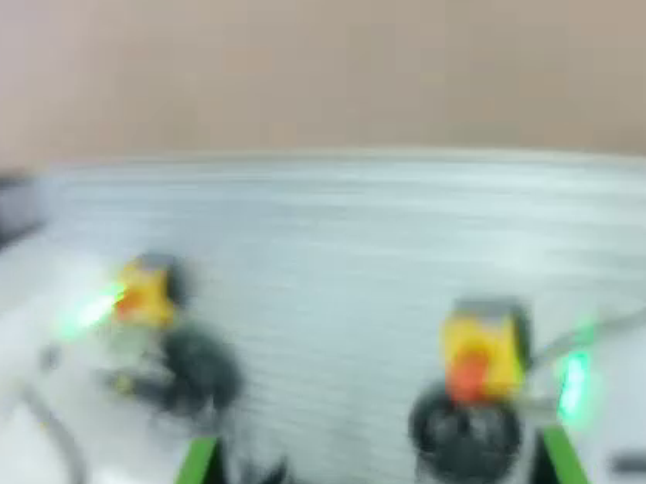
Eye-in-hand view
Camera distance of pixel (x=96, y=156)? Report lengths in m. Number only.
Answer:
0.594
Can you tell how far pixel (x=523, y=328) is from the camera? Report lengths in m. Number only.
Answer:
0.571
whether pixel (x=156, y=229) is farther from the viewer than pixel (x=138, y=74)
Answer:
Yep
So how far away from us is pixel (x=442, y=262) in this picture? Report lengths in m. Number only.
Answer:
0.595
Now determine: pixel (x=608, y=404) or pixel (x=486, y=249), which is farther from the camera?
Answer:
pixel (x=486, y=249)
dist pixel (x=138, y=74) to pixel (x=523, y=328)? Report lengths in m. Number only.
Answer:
0.472
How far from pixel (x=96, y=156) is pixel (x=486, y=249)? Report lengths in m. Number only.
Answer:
0.435
